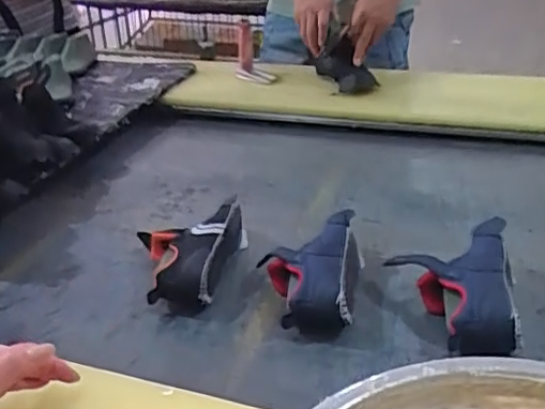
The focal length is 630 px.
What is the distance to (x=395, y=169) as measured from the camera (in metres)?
1.02

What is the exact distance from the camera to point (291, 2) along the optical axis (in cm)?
139.6

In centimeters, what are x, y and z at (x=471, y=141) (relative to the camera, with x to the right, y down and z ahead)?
(34.8, -11.0, 112.2)

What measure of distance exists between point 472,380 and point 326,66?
0.97 m

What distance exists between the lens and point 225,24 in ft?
8.33

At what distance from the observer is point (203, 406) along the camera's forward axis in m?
0.55

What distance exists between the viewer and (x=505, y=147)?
1084 mm

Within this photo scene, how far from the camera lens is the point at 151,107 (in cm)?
128.8

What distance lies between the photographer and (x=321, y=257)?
28.73 inches

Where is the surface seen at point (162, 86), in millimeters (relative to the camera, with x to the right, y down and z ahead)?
(-235, -252, 1338)

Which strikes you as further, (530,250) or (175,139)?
(175,139)

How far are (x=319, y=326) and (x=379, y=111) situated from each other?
592mm

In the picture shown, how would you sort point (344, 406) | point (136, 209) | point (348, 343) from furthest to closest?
point (136, 209)
point (348, 343)
point (344, 406)

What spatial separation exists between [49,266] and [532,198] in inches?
26.59

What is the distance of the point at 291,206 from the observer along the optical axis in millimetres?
1002

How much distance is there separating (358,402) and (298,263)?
311 mm

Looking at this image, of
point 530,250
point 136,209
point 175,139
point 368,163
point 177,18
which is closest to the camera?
point 530,250

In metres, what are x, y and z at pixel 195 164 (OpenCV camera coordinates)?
(-0.138, -0.072, 1.126)

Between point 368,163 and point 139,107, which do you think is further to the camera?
point 139,107

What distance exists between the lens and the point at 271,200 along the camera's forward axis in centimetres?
103.2

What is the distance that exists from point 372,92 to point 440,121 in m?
0.15

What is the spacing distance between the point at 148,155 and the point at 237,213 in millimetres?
369

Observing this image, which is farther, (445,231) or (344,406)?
(445,231)
